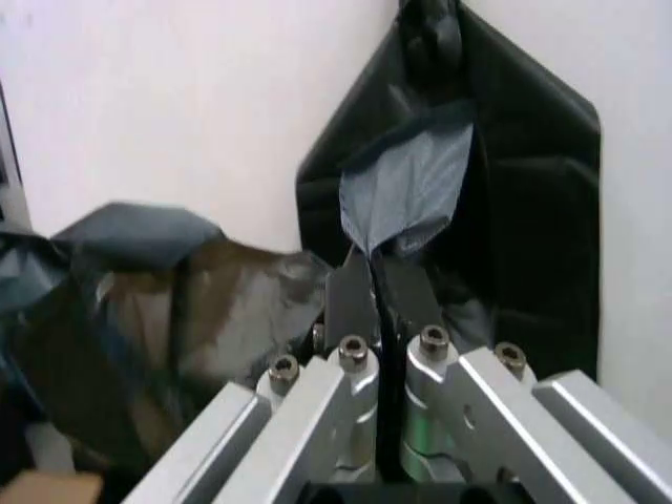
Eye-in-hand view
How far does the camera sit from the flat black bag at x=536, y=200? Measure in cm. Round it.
31cm
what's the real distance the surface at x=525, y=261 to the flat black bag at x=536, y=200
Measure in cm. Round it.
5cm
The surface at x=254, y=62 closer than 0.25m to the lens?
No
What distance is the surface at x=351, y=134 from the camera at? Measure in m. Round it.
0.37m
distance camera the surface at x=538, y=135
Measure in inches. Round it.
12in
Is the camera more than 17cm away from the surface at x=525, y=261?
Yes
